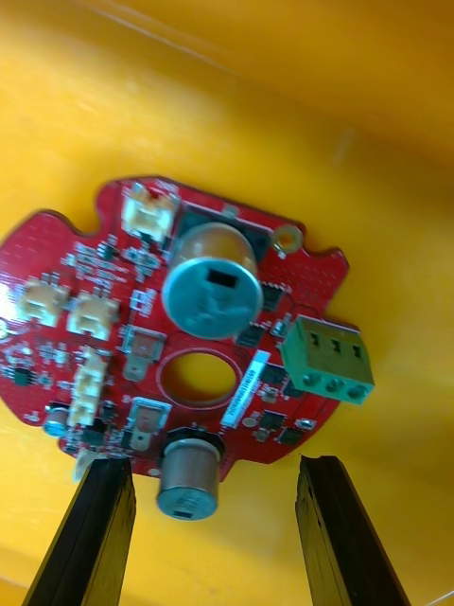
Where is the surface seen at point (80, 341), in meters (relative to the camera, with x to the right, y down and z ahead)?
(-0.032, 0.011, 0.086)

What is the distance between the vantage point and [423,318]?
3.27 inches

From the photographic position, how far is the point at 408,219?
0.07 m

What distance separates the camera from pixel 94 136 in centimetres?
7.4

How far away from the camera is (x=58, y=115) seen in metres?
0.07

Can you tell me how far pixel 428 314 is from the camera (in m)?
0.08

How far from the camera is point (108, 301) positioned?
3.12 inches

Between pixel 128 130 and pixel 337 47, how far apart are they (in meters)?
0.04

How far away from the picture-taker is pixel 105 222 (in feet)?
0.23

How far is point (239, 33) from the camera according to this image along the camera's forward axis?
62 mm

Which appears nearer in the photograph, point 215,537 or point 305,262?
point 305,262

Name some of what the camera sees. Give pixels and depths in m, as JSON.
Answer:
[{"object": "round red circuit board", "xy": [57, 251], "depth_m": 0.075}]

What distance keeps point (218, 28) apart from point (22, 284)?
0.06 metres

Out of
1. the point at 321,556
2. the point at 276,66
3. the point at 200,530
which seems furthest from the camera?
the point at 200,530

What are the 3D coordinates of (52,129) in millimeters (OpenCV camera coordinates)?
(-33, -33, 74)

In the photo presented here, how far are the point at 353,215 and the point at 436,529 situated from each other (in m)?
0.11
